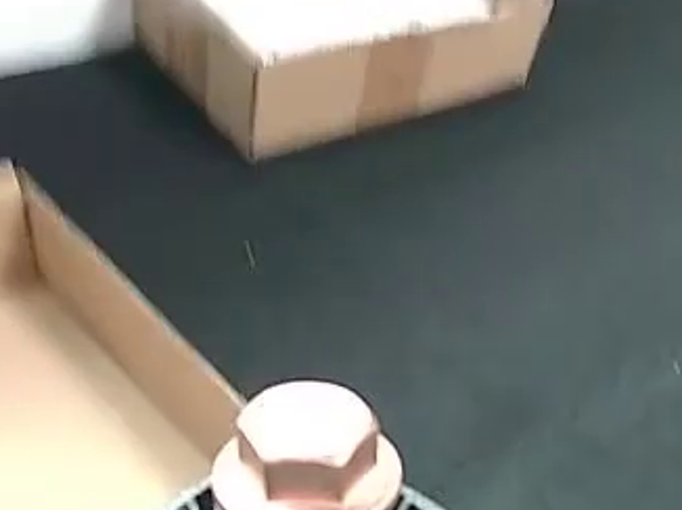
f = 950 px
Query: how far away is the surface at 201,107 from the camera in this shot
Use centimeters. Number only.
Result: 48.6
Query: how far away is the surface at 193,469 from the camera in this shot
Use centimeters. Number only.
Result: 31.3
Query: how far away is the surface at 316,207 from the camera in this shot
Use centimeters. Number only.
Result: 44.1
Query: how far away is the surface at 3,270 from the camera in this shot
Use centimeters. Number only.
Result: 35.4
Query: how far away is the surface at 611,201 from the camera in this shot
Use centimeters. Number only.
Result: 49.8
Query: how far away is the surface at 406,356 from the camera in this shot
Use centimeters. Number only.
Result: 37.8
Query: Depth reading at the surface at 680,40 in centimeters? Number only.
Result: 66.8
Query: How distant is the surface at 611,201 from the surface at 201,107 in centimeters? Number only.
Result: 21.6
